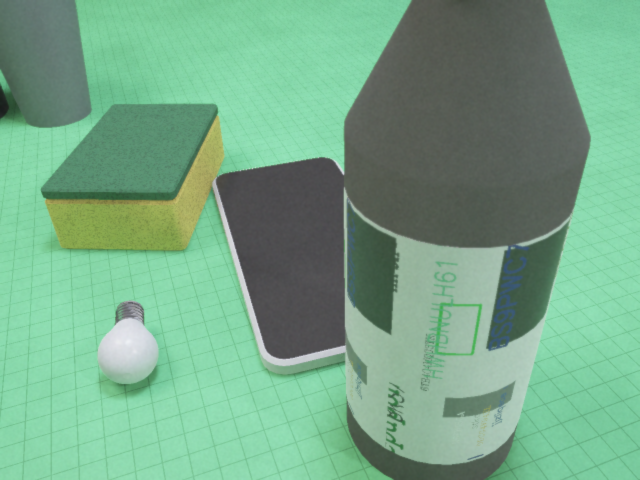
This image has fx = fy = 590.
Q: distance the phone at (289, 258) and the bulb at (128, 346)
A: 3.5 inches
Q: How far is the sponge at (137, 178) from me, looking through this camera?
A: 11.6 inches
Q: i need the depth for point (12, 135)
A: 16.7 inches
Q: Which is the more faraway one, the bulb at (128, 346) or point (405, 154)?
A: the bulb at (128, 346)
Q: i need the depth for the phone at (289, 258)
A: 11.2 inches
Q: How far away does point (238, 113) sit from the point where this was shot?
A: 17.4 inches
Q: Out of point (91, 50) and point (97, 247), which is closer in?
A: point (97, 247)
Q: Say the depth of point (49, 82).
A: 16.2 inches
